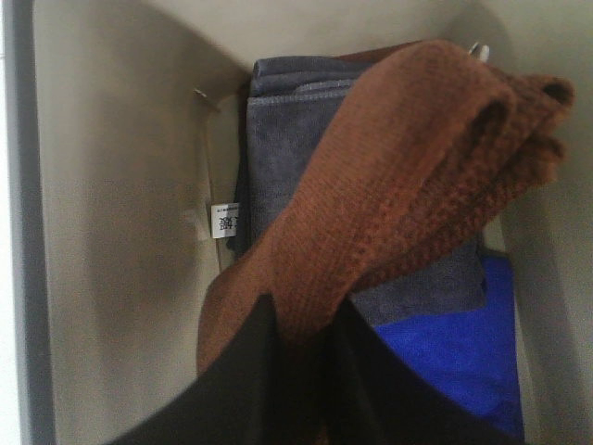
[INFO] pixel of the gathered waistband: Not in the image
[INFO] the grey towel at (287,130) depth from viewpoint (millimeters): 322
[INFO] folded rust-brown towel pixel: (409,176)
